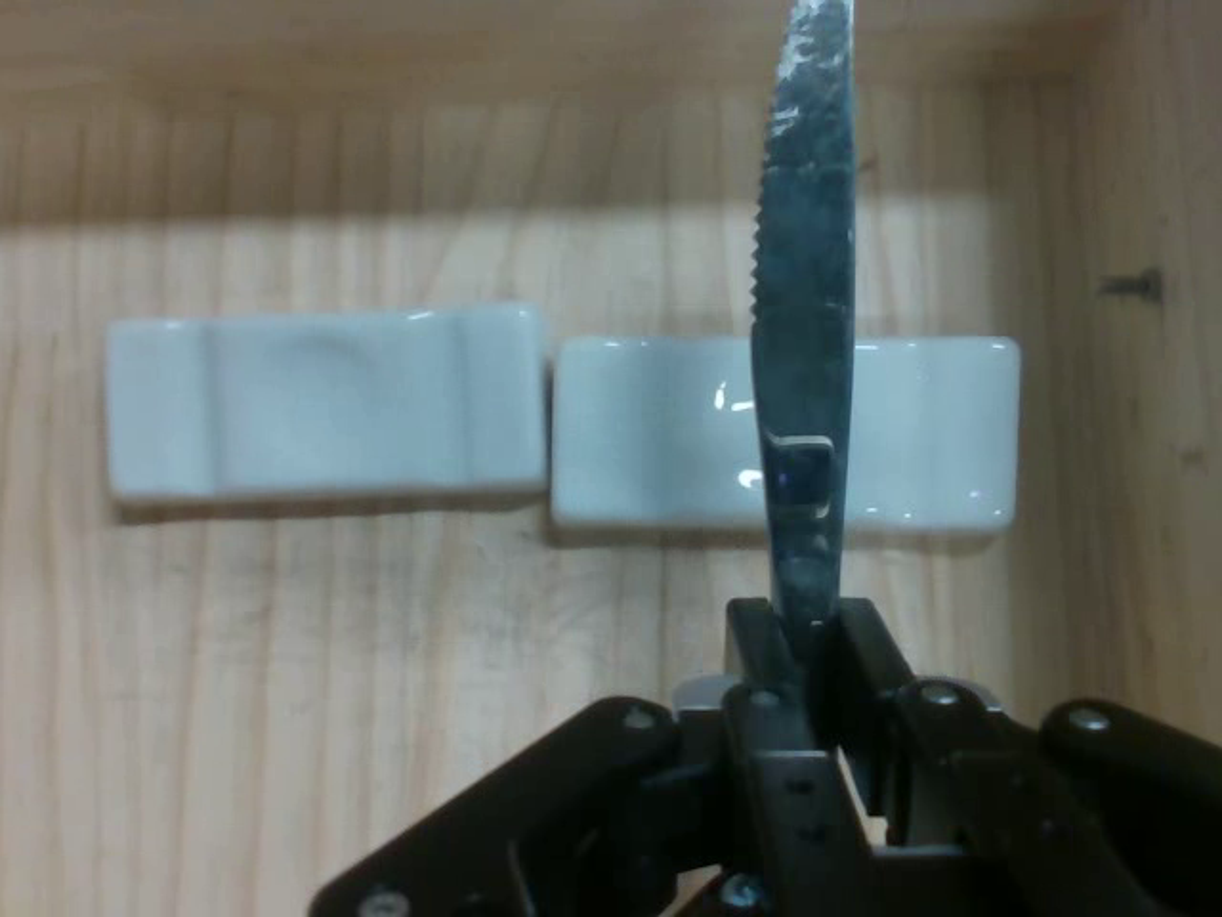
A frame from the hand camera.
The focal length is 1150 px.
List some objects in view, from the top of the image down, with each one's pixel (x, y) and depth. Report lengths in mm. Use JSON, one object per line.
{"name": "white ceramic chopstick rest", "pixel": [262, 407], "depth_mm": 280}
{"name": "white ceramic chopstick rest", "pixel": [650, 434], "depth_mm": 271}

